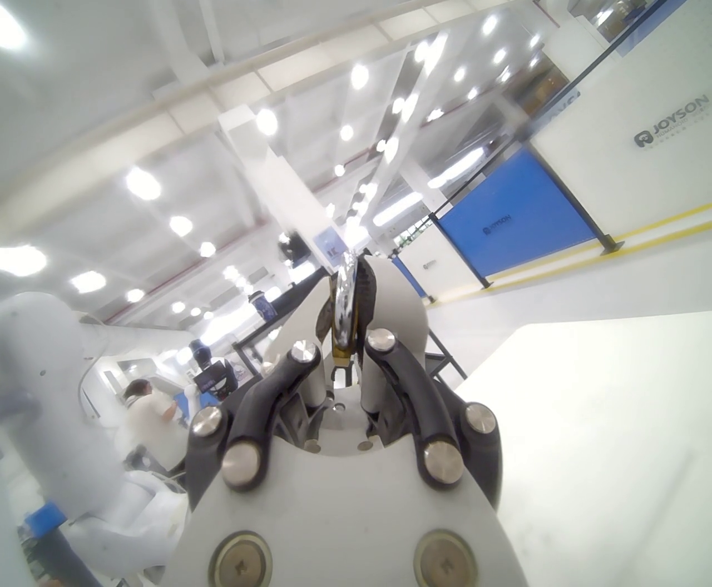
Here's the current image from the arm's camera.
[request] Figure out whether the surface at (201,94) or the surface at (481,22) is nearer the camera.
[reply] The surface at (201,94)
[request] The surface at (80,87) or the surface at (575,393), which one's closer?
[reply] The surface at (575,393)
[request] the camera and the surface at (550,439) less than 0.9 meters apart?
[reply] Yes
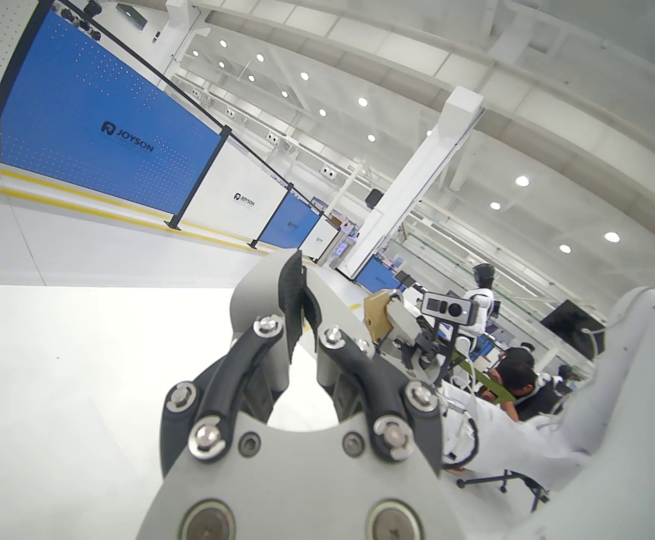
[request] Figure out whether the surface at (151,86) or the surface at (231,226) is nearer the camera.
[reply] The surface at (151,86)
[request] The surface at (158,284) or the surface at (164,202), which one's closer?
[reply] The surface at (158,284)
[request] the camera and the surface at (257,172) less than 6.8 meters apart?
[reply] Yes
